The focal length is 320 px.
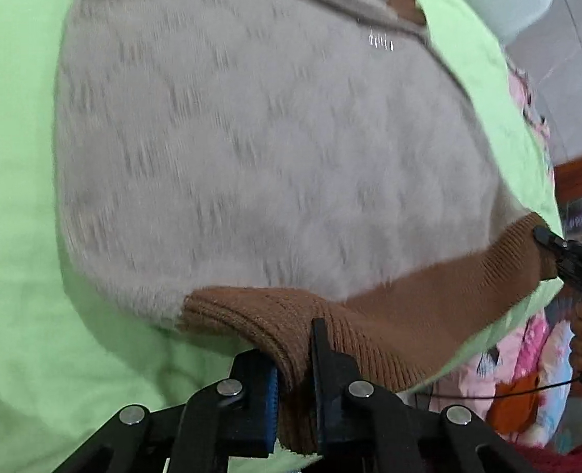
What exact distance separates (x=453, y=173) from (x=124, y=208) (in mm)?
357

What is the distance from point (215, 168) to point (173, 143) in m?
0.034

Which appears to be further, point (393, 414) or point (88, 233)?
point (88, 233)

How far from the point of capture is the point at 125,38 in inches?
6.95

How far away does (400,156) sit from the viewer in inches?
12.32

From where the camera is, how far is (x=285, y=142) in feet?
0.799

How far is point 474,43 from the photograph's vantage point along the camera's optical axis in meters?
0.507

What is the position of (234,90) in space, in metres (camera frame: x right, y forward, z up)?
(-0.045, 0.228, 0.114)

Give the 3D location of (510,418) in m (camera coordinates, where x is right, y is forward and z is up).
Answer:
(0.901, 0.914, -0.747)

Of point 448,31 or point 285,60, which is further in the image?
point 448,31

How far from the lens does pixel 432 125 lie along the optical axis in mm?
354

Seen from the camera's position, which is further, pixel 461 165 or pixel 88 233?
pixel 461 165

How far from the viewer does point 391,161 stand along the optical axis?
30.3cm

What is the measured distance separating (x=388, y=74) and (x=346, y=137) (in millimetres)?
140

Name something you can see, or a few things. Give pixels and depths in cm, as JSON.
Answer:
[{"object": "grey knitted sweater", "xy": [260, 156], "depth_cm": 22.9}]

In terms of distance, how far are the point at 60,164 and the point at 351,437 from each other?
0.196m

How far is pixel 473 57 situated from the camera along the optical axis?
488 mm

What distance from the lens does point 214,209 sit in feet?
0.670
